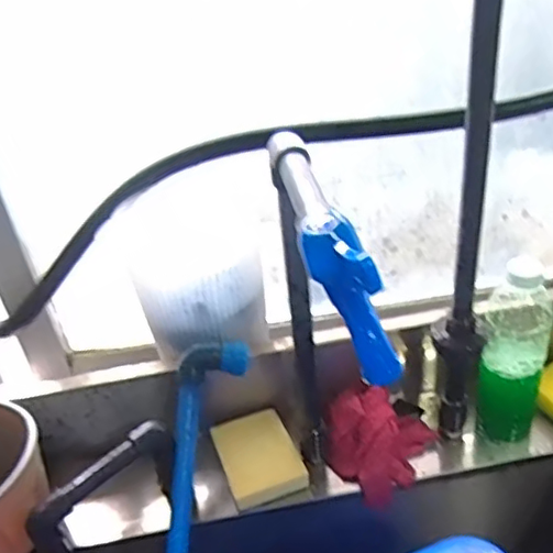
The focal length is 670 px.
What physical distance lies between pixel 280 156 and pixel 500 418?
0.396 m

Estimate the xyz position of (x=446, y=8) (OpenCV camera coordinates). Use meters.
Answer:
(0.162, -0.255, 0.640)

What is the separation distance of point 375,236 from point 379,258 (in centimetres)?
3.5

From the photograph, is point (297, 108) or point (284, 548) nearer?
point (284, 548)

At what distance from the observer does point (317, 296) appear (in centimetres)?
83.2

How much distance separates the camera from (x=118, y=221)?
2.243 feet

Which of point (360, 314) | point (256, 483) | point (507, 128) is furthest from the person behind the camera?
point (507, 128)

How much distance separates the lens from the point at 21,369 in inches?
34.03

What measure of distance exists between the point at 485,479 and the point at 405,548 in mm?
107

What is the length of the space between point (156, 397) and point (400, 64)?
42.9cm

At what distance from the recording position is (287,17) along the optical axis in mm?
692

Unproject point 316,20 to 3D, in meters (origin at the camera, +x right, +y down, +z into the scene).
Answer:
(0.041, -0.260, 0.688)

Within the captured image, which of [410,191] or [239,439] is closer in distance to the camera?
[239,439]

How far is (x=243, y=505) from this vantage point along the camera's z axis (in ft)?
2.136

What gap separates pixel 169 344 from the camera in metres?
0.718

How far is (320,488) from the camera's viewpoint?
717 mm

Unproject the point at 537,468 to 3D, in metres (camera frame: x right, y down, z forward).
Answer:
(0.269, 0.199, 0.676)

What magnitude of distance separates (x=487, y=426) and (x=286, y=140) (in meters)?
0.396

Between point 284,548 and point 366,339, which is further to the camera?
point 284,548

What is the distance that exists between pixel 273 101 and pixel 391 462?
40.6cm

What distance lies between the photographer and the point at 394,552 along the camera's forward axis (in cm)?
66.7

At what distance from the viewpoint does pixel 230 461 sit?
67.6cm

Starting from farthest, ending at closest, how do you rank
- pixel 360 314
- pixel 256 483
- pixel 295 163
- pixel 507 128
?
pixel 507 128 > pixel 256 483 > pixel 295 163 > pixel 360 314
